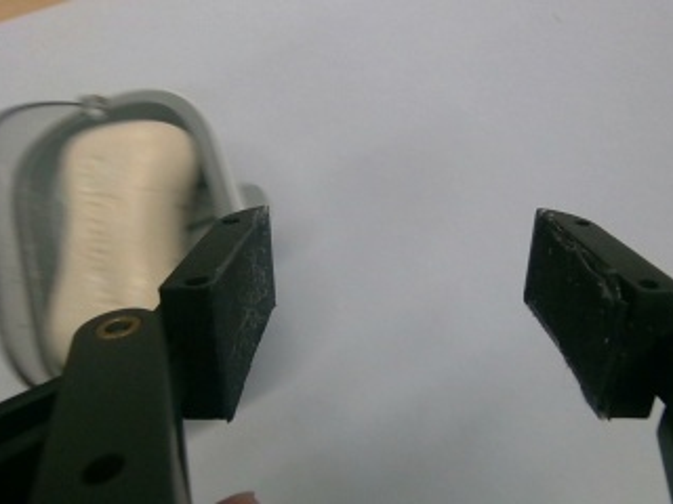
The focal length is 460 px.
From where the picture was taken, the cream-coloured block located at (125, 211) is about 0.150 meters away.
The spot at pixel (301, 74) appears at a camera distance of 0.247 meters.
In this photo, of the spot at pixel (129, 221) and the spot at pixel (272, 95), the more distant one is the spot at pixel (272, 95).
Taking depth into account, the spot at pixel (476, 383) and the cream-coloured block located at (125, 211) are 0.156 meters apart.
The spot at pixel (661, 219) is at a depth of 0.221 meters.
The difference in camera distance, the spot at pixel (476, 383) minus the spot at pixel (141, 194), is 0.048 meters.
In the real scene, the spot at pixel (301, 74) and the spot at pixel (272, 95) are separated by 0.020 meters, point to point.
Taking depth into account, the spot at pixel (141, 194) and the spot at pixel (129, 221) are 0.010 meters apart.
